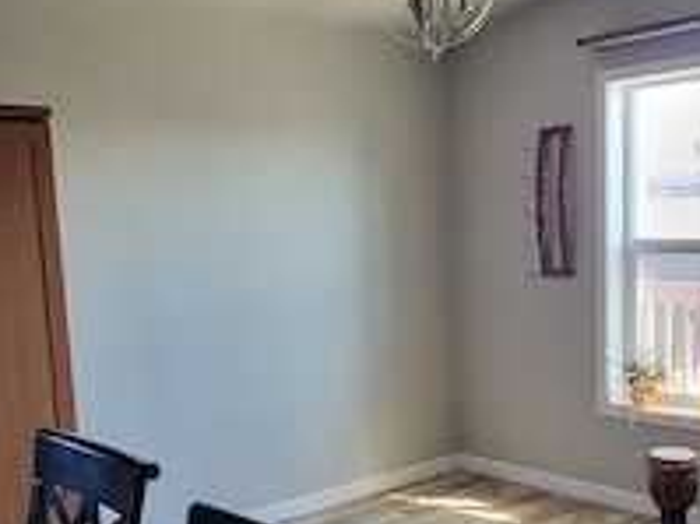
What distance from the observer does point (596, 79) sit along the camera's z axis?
4.26m

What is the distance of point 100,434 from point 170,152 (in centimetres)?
120

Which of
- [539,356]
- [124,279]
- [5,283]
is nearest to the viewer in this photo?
[5,283]

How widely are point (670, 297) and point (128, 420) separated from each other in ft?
8.00

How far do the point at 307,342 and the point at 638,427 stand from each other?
159 cm

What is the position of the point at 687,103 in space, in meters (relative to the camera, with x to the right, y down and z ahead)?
(1.47, -0.67, 4.07)

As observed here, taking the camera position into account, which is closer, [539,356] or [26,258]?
[26,258]

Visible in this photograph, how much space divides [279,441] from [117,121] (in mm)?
1611

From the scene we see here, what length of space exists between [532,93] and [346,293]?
1.32m

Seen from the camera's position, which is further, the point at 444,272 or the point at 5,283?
the point at 444,272

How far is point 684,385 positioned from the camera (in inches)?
164

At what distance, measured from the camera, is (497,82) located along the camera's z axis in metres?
4.72

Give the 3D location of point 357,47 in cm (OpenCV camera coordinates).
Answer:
(4, -102, 461)

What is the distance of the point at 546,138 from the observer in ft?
14.7

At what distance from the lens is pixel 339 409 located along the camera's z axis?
15.0 feet

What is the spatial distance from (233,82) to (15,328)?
155cm

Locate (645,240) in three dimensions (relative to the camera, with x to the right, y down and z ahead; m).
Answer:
(1.35, -0.09, 4.24)

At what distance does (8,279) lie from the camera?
3154 millimetres

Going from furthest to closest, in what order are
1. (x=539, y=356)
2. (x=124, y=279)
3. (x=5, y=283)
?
1. (x=539, y=356)
2. (x=124, y=279)
3. (x=5, y=283)

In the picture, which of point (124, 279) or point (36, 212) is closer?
point (36, 212)

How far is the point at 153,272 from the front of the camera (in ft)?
13.0

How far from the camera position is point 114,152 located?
384cm

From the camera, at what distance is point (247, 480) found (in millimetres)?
4256
